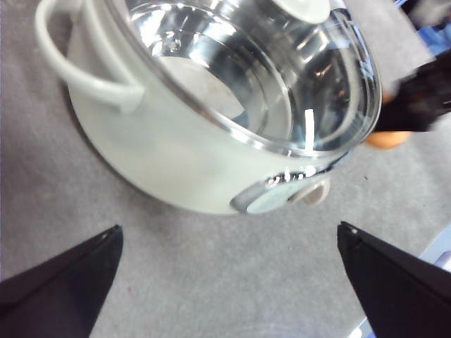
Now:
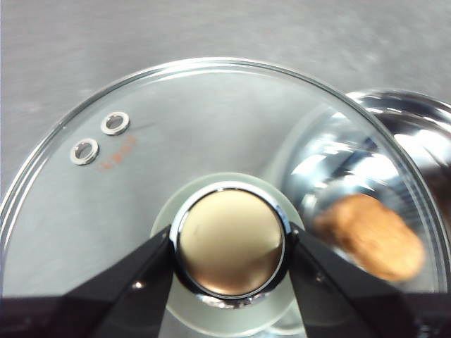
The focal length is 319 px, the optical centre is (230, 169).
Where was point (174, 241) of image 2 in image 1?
moved
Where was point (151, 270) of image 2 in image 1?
on the gripper
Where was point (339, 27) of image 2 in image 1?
out of view
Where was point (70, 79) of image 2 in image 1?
out of view
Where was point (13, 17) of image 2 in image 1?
out of view
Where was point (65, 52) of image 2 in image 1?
out of view
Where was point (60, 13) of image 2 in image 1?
out of view
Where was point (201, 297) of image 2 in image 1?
out of view
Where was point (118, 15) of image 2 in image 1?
out of view
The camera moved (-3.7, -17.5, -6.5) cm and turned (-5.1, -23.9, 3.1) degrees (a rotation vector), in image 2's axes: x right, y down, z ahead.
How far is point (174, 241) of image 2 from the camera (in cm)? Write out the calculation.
Match in image 1: it moved, so can't triangulate
Depth by eye ≈ 11.4 cm
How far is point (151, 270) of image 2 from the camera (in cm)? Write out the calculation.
Match in image 1: it moves with the camera, so can't triangulate
Depth by eye ≈ 9.6 cm
